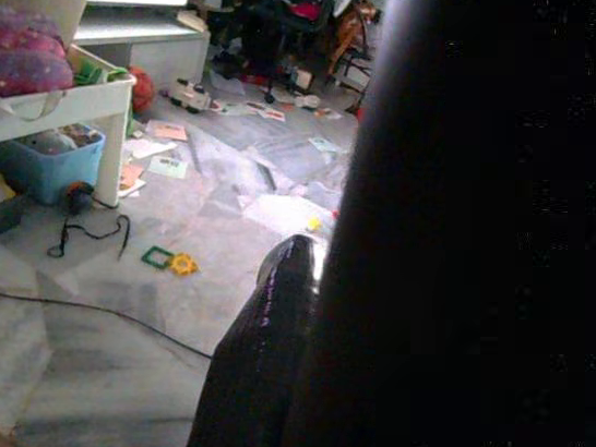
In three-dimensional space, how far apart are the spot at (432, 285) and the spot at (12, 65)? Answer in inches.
Best guess: 41 inches.
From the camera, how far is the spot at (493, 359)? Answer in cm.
That's 6 centimeters.
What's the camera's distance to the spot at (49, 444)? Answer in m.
Its depth is about 0.80 meters.
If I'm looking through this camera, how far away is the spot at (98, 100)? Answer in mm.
Approximately 1085 millimeters.
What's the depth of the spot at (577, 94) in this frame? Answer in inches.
Maybe 2 inches.
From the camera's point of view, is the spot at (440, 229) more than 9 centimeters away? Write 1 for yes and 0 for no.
0
